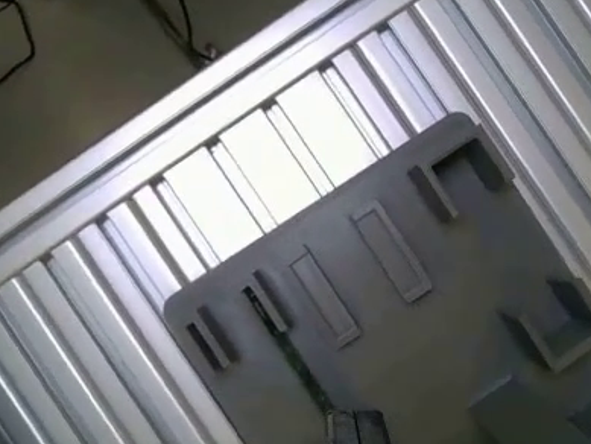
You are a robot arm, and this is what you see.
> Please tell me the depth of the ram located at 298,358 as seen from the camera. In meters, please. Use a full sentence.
From the viewpoint of this photo, the ram located at 298,358 is 0.335 metres away.
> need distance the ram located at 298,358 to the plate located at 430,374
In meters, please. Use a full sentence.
The distance of the ram located at 298,358 from the plate located at 430,374 is about 0.075 metres.
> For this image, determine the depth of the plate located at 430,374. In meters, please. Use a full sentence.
From the viewpoint of this photo, the plate located at 430,374 is 0.331 metres away.
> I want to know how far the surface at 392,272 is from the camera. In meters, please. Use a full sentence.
Judging by eye, the surface at 392,272 is 0.329 metres from the camera.
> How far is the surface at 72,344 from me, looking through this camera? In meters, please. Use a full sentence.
From the lens, the surface at 72,344 is about 0.353 metres away.
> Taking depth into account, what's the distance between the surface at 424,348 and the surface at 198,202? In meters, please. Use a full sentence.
In the real scene, the surface at 424,348 and the surface at 198,202 are separated by 0.154 metres, point to point.
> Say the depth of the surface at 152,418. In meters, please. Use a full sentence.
The surface at 152,418 has a depth from the camera of 0.349 metres.
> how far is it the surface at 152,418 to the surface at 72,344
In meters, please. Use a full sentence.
The real-world distance between the surface at 152,418 and the surface at 72,344 is approximately 0.065 metres.
